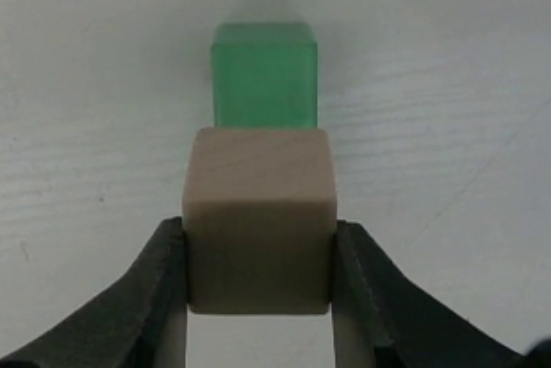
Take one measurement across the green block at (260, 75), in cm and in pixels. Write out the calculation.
Actual size ~ 2.8 cm
Endpoints: (214, 75), (316, 75)
Size in pixels = 316 - 214 = 102 px
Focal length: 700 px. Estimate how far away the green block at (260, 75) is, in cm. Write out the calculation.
Depth = focal length * actual size / size in pixels = 700 * 2.8 / 102 = 19.2 cm
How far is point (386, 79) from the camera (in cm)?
22.8
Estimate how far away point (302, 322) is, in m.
0.256
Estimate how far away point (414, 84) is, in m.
0.229
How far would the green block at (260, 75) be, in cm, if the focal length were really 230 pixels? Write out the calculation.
Depth = focal length * actual size / size in pixels = 230 * 2.8 / 102 = 6.3 cm
